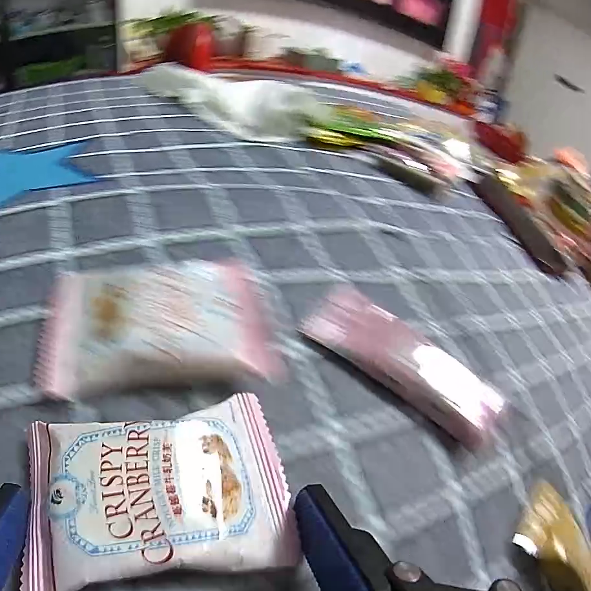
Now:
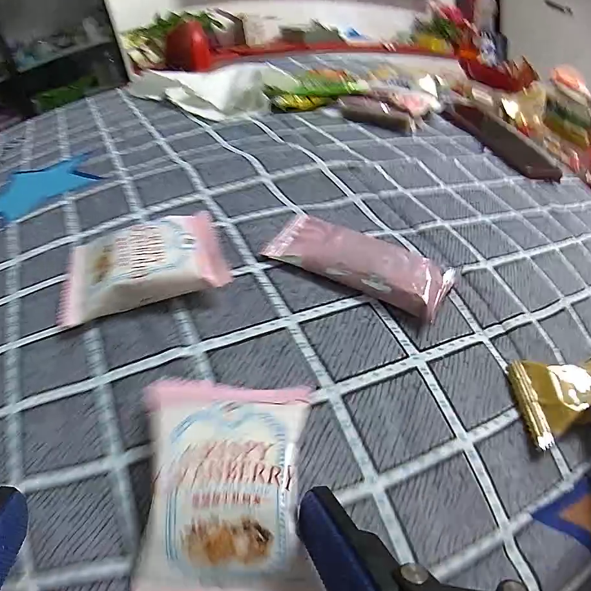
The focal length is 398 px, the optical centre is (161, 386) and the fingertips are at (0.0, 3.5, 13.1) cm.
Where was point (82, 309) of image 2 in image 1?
[76, 374]
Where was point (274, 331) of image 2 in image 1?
[323, 449]
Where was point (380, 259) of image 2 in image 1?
[439, 371]
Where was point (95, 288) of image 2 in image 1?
[96, 347]
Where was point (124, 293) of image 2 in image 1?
[142, 368]
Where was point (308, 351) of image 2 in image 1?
[358, 480]
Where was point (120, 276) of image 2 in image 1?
[140, 341]
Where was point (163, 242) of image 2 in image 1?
[198, 303]
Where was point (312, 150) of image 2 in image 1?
[346, 201]
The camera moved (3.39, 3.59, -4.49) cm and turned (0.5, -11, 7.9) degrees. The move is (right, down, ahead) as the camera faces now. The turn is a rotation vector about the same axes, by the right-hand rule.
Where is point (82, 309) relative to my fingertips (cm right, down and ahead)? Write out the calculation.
In image 1: (76, 374)
Lens distortion: small
With the camera's turn undone = (76, 374) rotated by (-0.5, 11, -7.9) degrees = (153, 384)
Parallax in y = 384 − 309 = 75 px
Pixels from centre = 384 − 386 = -2 px
Depth = (focal length × move down − pixels from centre × move ahead) / parallax = (398 × 3.59 − (-2) × (-4.49)) / 75 = (1428.82 − 8.98) / 75 = 1419.84 / 75 = 18.9 cm
Right of the camera ≈ -3.8 cm
Down from the camera ≈ -3.8 cm
From the fingertips = (right, down, depth) − fingertips = (-3.8, -3.8, 18.9) − (0.0, 3.5, 13.1) = (-3.8, -7.3, 5.8) cm
If I closed now, would that point be between the fingertips? no
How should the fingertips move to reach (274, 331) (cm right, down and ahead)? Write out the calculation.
In image 1: (323, 449)
Lens distortion: large, but it mostly cancels out here
With the camera's turn undone = (323, 449) rotated by (-0.5, 11, -7.9) degrees = (430, 429)
Parallax in x = 430 − 274 = 156 px
Pixels from centre = 430 − 161 = 269 px
Depth = (focal length × move right − pixels from centre × move ahead) / parallax = (398 × 3.39 − 269 × (-4.49)) / 156 = (1349.22 − (-1207.81)) / 156 = 2557.03 / 156 = 16.4 cm
Right of the camera ≈ 4.8 cm
Down from the camera ≈ -2.4 cm
From the fingertips = (right, down, depth) − fingertips = (4.8, -2.4, 16.4) − (0.0, 3.5, 13.1) = (4.8, -5.9, 3.3) cm
If I closed now, would that point be between the fingertips? no
